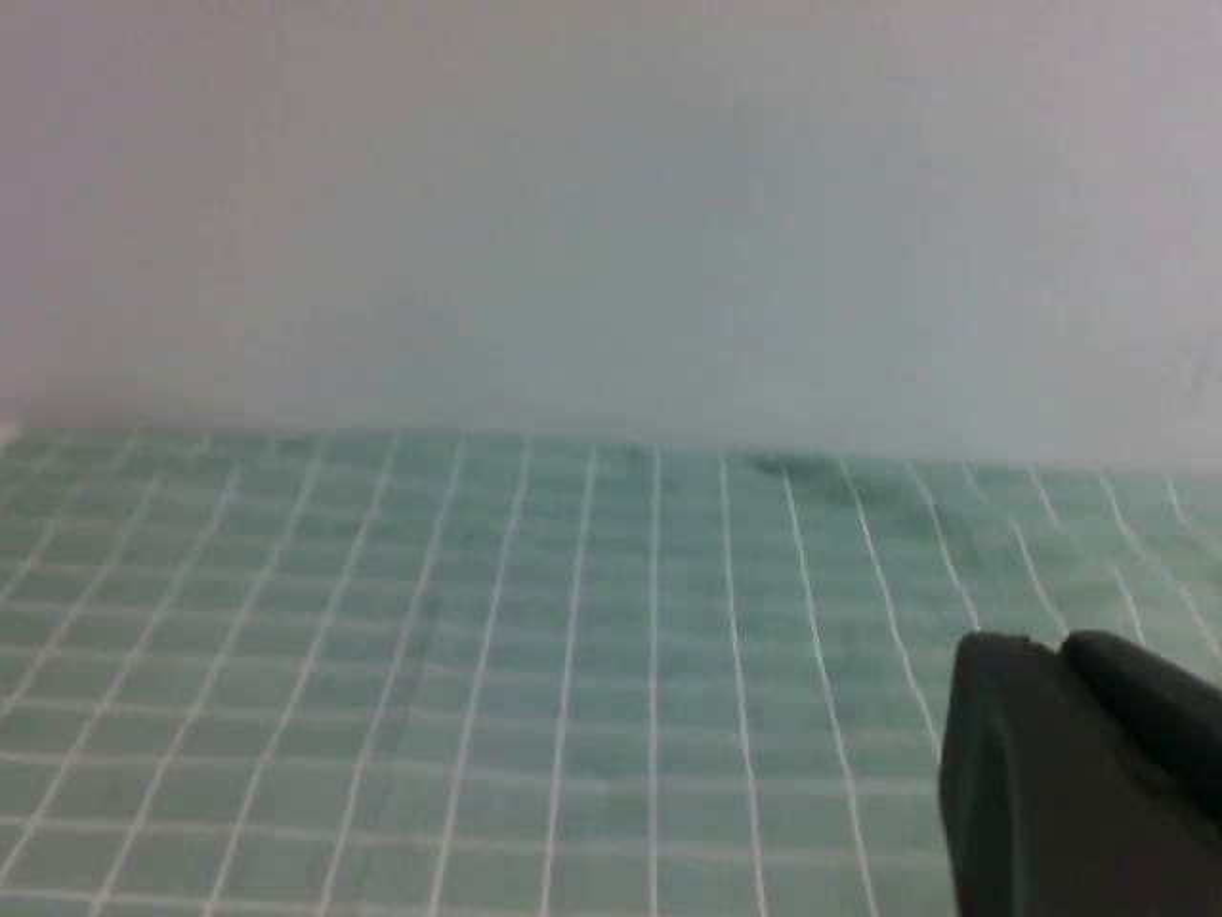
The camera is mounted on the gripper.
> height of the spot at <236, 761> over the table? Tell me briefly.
It's 0mm up.
